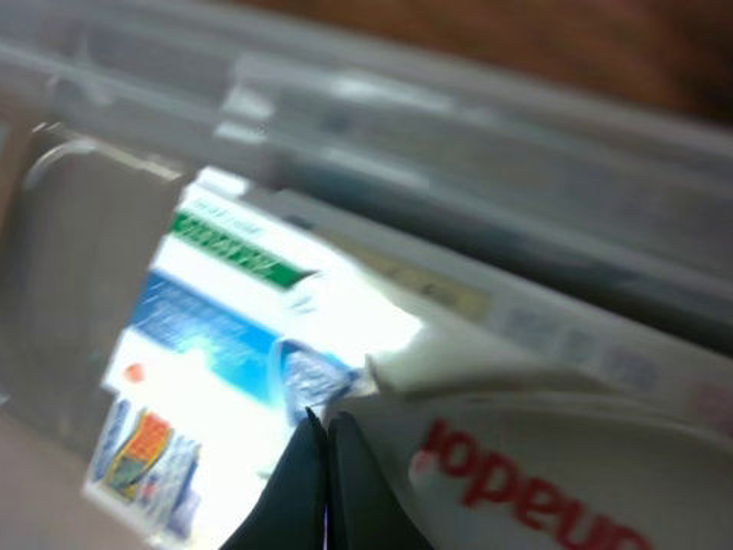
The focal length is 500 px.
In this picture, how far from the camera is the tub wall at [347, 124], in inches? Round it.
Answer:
6
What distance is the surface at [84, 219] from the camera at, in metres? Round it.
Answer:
0.17
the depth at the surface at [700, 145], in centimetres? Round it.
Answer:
14
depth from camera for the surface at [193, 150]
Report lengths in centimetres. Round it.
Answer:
16
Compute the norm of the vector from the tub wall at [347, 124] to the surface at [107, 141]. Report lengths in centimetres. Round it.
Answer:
8
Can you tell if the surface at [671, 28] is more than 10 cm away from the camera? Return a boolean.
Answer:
True
